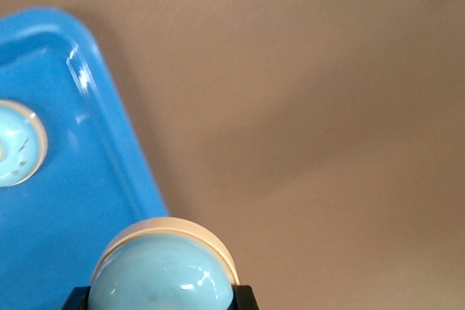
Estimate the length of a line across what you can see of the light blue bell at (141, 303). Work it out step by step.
Actual size ≈ 5.3 cm
Edges: (88, 305), (232, 300)
Size in the image = sqrt((232 - 88)^2 + (305 - 300)^2) = 144 px
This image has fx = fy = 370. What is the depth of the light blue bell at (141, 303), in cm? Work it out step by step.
Distance from the camera = focal length * actual size / size in the image = 370 * 5.3 / 144 = 13.6 cm
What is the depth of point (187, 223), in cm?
15.6
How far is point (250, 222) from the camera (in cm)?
33.3
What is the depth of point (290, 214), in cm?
33.8
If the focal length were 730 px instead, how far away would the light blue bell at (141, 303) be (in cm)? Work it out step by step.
Distance from the camera = focal length * actual size / size in the image = 730 * 5.3 / 144 = 26.9 cm
